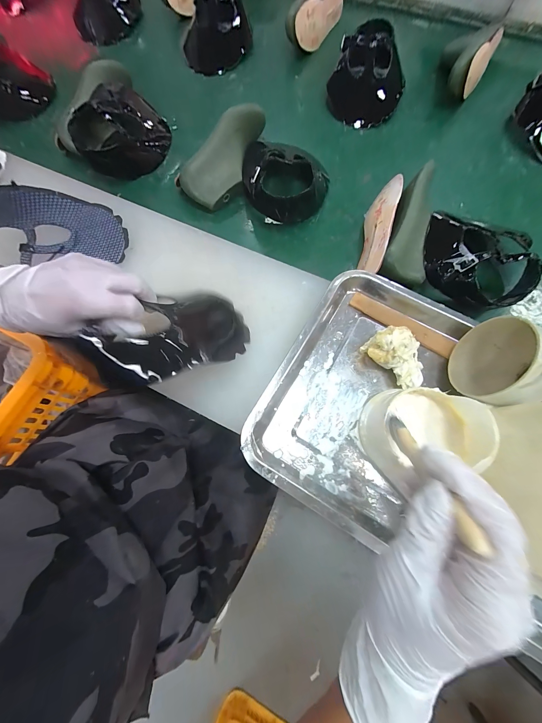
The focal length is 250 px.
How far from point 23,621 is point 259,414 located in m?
0.215

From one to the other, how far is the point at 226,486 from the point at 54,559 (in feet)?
0.748

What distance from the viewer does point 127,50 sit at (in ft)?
2.086

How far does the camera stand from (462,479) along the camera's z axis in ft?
0.446

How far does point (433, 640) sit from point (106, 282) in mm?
328

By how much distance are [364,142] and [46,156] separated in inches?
27.13

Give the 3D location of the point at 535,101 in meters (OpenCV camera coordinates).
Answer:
(0.483, -0.475, 0.458)

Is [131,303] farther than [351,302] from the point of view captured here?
No

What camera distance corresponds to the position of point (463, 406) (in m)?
0.234

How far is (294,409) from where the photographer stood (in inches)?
12.05

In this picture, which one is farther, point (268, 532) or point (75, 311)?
point (268, 532)

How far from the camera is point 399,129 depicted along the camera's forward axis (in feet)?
1.650

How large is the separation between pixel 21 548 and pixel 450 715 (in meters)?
1.376

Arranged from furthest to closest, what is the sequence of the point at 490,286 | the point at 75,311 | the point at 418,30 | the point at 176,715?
1. the point at 176,715
2. the point at 418,30
3. the point at 490,286
4. the point at 75,311

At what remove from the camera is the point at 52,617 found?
15.9cm

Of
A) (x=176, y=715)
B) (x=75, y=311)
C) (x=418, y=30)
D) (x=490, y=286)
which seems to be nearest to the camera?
(x=75, y=311)

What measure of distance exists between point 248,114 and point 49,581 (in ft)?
2.138

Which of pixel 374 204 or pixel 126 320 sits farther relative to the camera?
pixel 374 204

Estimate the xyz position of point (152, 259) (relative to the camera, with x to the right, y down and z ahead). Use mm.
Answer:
(-183, -157, 385)

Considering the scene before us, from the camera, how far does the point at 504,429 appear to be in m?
0.224

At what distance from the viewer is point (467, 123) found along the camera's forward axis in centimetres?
50.7

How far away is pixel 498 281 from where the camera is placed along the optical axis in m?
0.392

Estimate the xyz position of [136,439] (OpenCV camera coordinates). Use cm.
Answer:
(-18.8, 10.9, 35.1)
